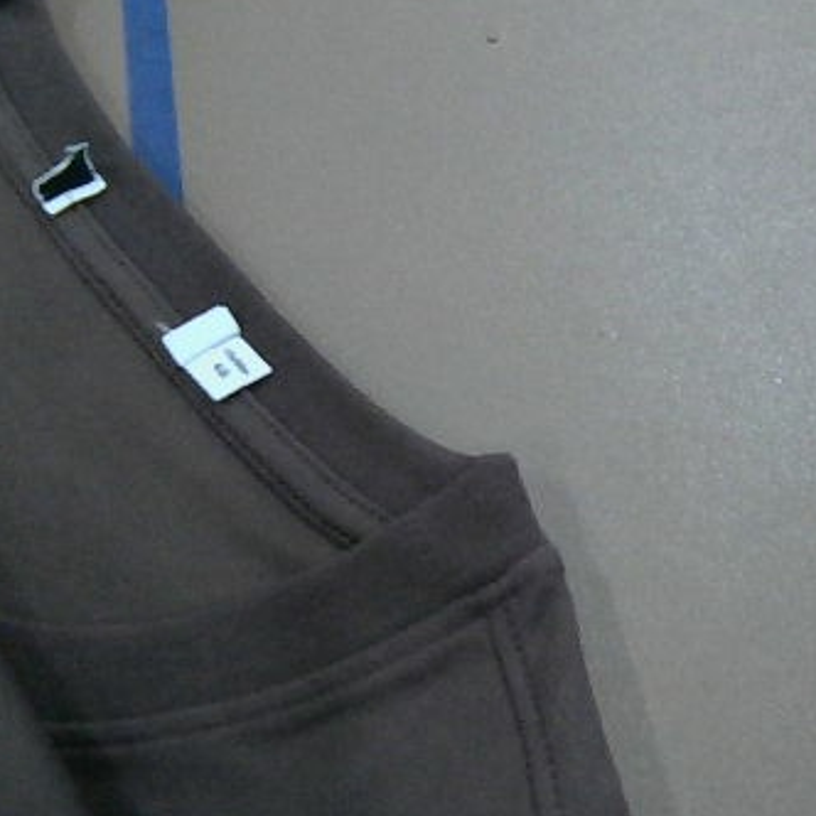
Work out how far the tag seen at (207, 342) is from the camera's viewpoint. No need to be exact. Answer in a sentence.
I'd say 21 centimeters.
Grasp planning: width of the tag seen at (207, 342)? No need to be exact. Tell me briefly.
1 centimeter wide.
